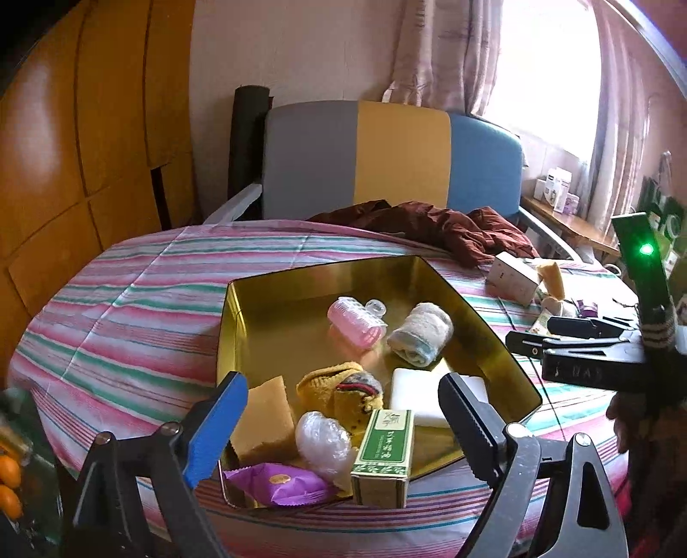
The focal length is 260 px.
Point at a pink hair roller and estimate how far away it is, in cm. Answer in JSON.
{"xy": [354, 322], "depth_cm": 29.4}
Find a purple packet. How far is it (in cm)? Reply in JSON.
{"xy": [279, 480], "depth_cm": 13.2}
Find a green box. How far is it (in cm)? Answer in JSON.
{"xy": [384, 455], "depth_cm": 13.0}
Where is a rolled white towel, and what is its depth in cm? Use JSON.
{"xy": [423, 335], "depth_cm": 26.6}
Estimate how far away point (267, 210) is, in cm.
102.6
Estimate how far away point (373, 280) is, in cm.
38.8
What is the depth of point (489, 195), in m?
0.927
